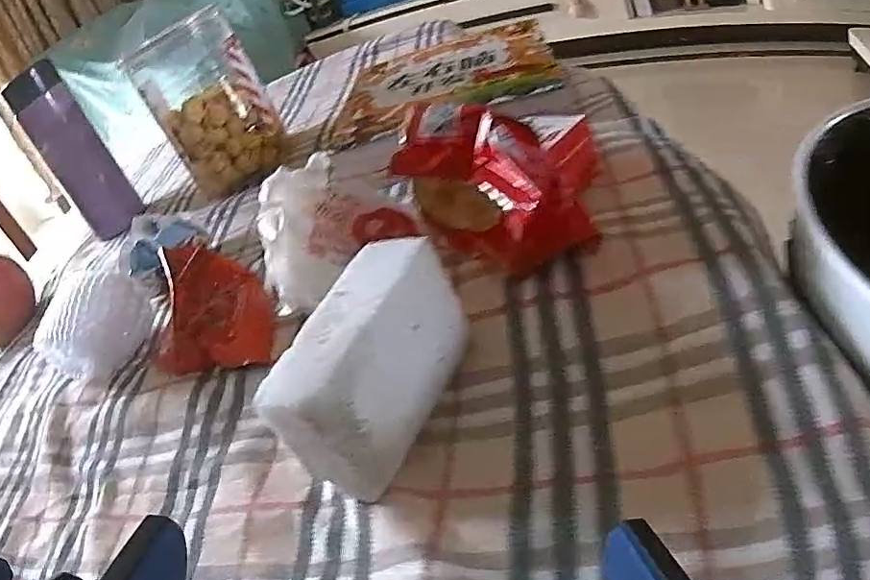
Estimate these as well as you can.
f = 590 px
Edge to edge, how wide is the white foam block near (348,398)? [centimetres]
5.0 centimetres.
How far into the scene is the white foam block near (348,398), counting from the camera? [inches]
6.5 inches.
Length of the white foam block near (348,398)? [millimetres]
78 millimetres.
